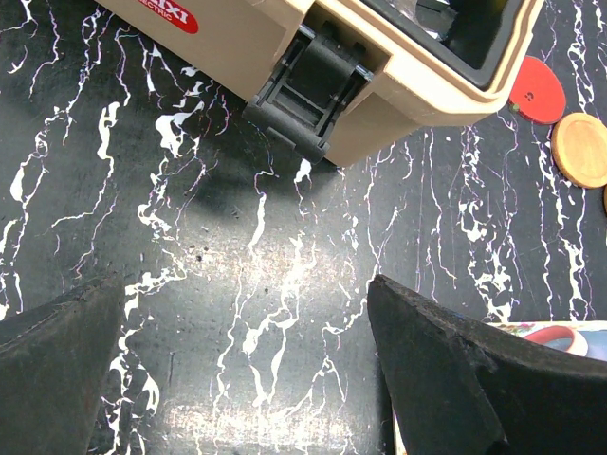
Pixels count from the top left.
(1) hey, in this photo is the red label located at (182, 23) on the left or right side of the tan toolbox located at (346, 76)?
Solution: left
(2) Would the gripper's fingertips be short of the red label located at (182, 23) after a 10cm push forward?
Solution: Yes
